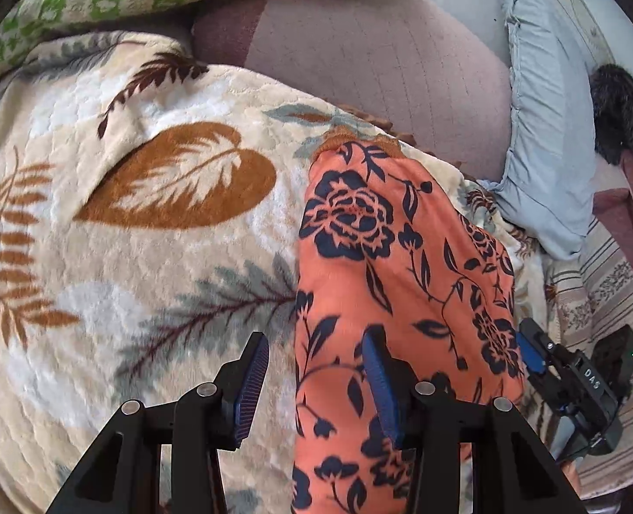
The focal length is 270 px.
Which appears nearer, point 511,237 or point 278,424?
point 278,424

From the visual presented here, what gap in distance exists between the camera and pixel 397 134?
376mm

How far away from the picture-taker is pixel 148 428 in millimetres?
58

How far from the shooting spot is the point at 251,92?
268mm

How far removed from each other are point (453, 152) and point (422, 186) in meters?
0.279

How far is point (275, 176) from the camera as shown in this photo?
0.248 m

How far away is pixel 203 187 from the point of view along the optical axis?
0.213 meters

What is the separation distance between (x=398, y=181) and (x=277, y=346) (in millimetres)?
161

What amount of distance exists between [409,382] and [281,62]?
0.396 m

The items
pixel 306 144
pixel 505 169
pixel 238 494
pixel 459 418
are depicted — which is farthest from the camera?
pixel 505 169

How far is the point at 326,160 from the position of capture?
227mm

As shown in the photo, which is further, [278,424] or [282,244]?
[282,244]

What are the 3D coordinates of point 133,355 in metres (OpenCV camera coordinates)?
(-0.125, 0.067, 0.146)

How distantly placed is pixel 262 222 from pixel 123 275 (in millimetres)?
122

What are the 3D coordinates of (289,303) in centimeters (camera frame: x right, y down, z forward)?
(-2.1, 3.7, 21.2)

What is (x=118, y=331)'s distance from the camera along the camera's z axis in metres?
0.147

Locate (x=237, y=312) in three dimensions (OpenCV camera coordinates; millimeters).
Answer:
(-57, 40, 191)

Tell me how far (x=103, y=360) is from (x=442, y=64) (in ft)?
1.697

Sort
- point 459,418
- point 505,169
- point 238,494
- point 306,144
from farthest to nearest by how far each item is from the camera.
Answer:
point 505,169 > point 306,144 > point 238,494 > point 459,418

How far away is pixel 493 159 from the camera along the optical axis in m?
0.411

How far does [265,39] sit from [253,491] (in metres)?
0.493

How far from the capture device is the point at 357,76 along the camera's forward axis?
32.4cm
